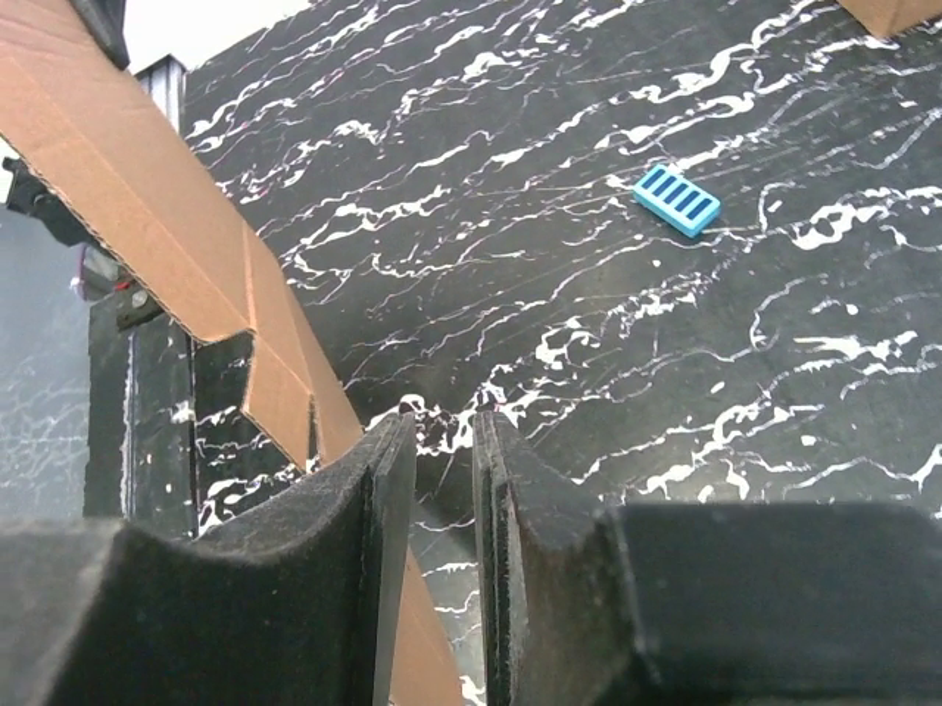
Where would the small blue striped block at (663, 191) land, bottom or top, once the image is given a quarter-turn clockwise?
bottom
Laying a cloth over one half of the frame, right or left, which half leaves the small blue striped block at (663, 191) covered?
right
